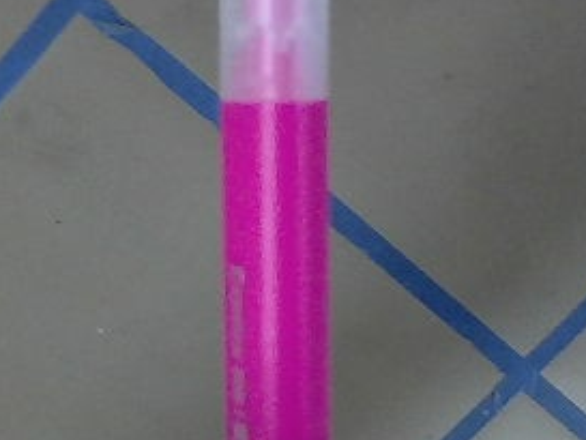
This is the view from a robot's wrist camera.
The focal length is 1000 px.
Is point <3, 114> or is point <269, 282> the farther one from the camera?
Of point <3, 114> and point <269, 282>, the camera is farther from point <3, 114>.
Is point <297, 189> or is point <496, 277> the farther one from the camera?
Of point <297, 189> and point <496, 277>, the camera is farther from point <496, 277>.
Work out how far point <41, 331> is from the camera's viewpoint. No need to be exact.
The range from the camera to point <41, 331> is 383 mm.
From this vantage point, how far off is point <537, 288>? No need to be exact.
Point <537, 288> lies at roughly 412 mm from the camera.
